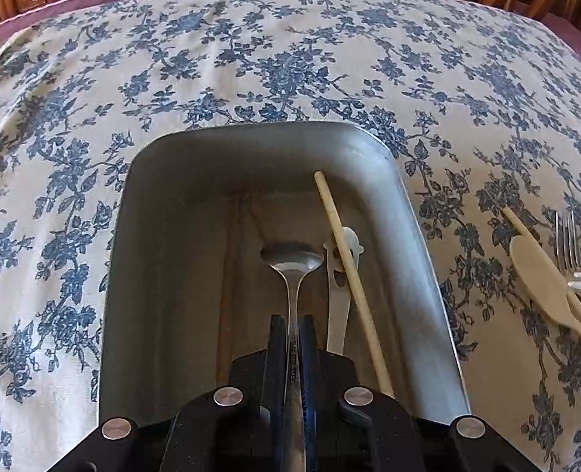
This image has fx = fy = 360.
Q1. whats closer to the camera pixel (x=358, y=319) or pixel (x=347, y=415)
A) pixel (x=347, y=415) B) pixel (x=358, y=319)
A1. A

Q2. Estimate how far pixel (x=189, y=409) lies from pixel (x=170, y=247) in the physical scene.
A) 49 cm B) 19 cm C) 31 cm D) 12 cm
A2. D

Q3. Depth estimate for pixel (x=351, y=127), please.
A) 17 cm B) 31 cm
A3. A

Q4. Need depth of pixel (x=70, y=135) from the camera.
A) 16 cm B) 35 cm C) 24 cm D) 52 cm
A4. C

